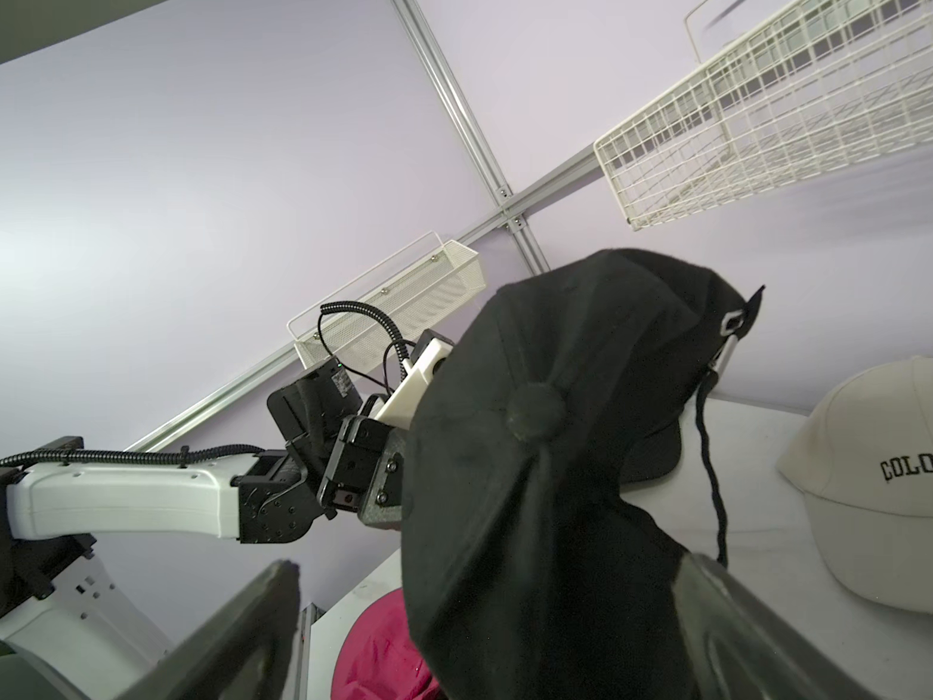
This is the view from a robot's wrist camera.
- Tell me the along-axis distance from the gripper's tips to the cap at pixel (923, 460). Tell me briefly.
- Estimated 19.3 centimetres.
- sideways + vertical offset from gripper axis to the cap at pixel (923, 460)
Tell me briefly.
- You'd move 35.3 centimetres to the right and 13.2 centimetres down.
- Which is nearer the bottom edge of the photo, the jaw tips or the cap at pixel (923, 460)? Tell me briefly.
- The jaw tips are nearer the bottom of the photo than the cap at pixel (923, 460).
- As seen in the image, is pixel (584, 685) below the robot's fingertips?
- Yes.
